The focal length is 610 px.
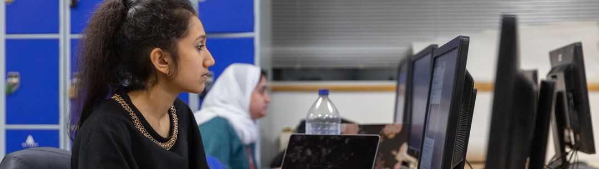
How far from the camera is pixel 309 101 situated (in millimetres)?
3951

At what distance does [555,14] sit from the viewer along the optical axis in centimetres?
382

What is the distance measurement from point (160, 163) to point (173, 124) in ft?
0.48

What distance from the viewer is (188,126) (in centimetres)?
139

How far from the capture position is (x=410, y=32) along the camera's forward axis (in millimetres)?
3900

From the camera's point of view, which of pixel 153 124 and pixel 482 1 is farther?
pixel 482 1

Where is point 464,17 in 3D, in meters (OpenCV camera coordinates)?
(1.05, -0.43, 3.86)

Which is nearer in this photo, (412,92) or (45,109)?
(412,92)

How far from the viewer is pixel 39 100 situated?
3430 mm

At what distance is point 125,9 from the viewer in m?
1.19

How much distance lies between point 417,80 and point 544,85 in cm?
41

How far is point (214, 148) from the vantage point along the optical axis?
2.58m

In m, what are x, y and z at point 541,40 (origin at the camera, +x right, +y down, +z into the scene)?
(1.49, -0.27, 3.74)

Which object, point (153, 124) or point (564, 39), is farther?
point (564, 39)

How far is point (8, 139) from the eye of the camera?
3.44 meters

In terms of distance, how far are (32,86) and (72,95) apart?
241cm

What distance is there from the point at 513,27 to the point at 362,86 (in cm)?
304

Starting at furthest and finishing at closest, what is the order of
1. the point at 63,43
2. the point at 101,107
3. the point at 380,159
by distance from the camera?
1. the point at 63,43
2. the point at 380,159
3. the point at 101,107

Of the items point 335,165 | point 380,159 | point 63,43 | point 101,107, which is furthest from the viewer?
point 63,43

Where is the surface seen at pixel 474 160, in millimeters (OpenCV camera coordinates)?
(613, 267, 2127)

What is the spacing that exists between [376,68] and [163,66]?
2.90 meters

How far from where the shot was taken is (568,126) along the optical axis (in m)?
1.82

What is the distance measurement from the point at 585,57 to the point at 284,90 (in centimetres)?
185
